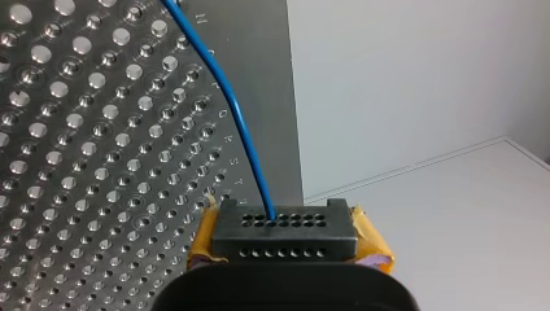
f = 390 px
what is distance between the holed bench at (97, 161) and point (357, 184)
In cm, please. Use a full sentence. -> Measured in 3D, the distance from the holed bench at (97, 161) to point (357, 184) is 115.6 centimetres.
What's the 3D distance point (44, 297) to point (515, 248) in cm? Tell me briefly. -> Straight-line distance, point (44, 297) to point (515, 248): 111.1 centimetres.
Find the real distance, not the image one, between point (114, 219) and point (506, 257). In cm, please. Use a full sentence. -> From point (114, 219) to point (506, 257) it is 105.7 centimetres.
Relative to the holed bench at (97, 161), how far back does point (44, 297) sit in cm? Use a full sentence. -> Along the optical axis, point (44, 297) lies beyond the holed bench at (97, 161) by 5.1 centimetres.
From the camera's point of view, is point (114, 219) or point (357, 184) farther away? Use a full sentence. -> Comparing point (357, 184) with point (114, 219), the object at greater depth is point (357, 184).
Where along the depth axis is point (117, 267), counting from the camera in cm? Use a full sentence. -> Relative to the camera, point (117, 267) sits at a depth of 30.0 centimetres.
